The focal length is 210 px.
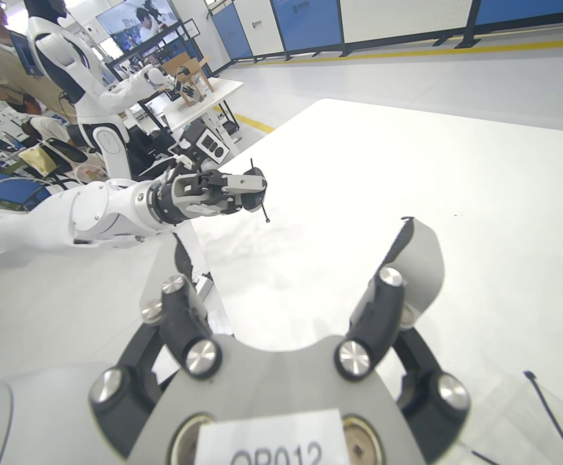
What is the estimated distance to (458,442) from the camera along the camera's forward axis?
6.67 inches

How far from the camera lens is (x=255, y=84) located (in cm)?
337.9

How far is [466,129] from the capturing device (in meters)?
0.375

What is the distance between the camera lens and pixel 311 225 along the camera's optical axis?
37.2 centimetres

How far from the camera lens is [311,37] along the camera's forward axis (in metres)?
2.878

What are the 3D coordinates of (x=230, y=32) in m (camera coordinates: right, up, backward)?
(-1.202, 4.177, -4.313)

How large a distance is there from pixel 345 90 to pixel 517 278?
7.765ft

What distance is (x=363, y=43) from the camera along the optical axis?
7.817 ft

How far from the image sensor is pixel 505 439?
0.161 meters

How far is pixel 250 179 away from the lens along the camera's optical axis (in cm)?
25.0

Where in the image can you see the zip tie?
[262,207]

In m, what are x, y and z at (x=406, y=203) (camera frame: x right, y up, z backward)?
(0.199, 0.032, -0.328)

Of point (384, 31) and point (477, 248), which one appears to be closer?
point (477, 248)

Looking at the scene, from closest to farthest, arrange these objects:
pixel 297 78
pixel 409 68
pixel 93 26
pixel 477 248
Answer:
pixel 477 248
pixel 409 68
pixel 297 78
pixel 93 26

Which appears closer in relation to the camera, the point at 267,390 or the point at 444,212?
the point at 267,390

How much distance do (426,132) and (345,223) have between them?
270 millimetres

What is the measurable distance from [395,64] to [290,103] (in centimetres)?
110.7

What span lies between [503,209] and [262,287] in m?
0.360
